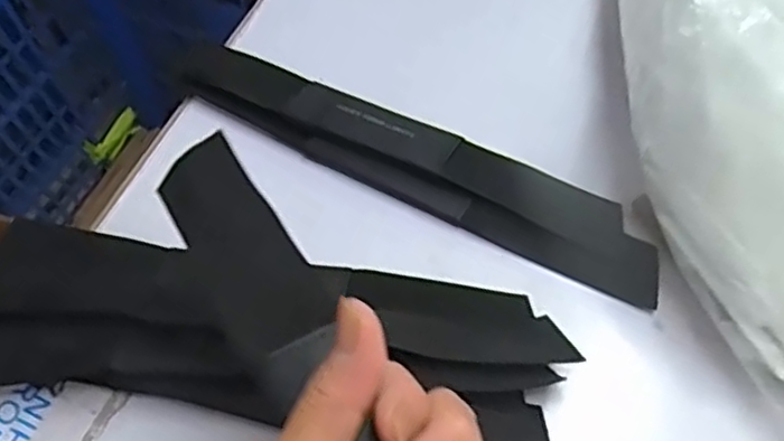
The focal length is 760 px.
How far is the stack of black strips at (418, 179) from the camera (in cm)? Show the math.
Opposite edges: (184, 58), (658, 270)
Physical size ≈ 30.8 cm
Apparent size = √((658 − 184)² + (270 − 58)²) = 519 px
Distance from the camera = focal length × physical size ÷ apparent size = 760 × 30.8 ÷ 519 = 45.1 cm
